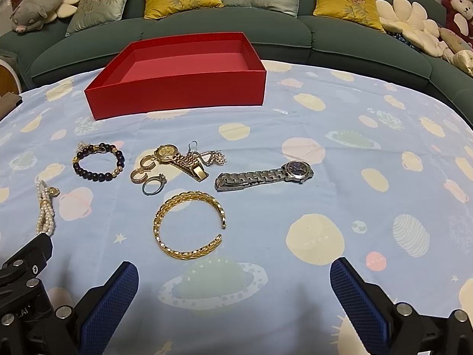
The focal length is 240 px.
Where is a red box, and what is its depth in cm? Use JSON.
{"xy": [169, 61], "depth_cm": 41.3}
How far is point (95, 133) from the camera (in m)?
0.265
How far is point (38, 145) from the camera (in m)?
0.257
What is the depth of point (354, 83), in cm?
37.2
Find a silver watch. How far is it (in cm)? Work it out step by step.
Pixel: (299, 172)
Endpoints: (215, 180), (312, 170)
Span in pixels = √((312 - 215)² + (180 - 170)²) = 98 px
Actual span ≈ 9.2 cm
Distance = focal length · actual span / span in pixels = 240 · 9.2 / 98 = 22.5 cm
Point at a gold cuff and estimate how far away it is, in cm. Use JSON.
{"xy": [194, 194], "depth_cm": 20.0}
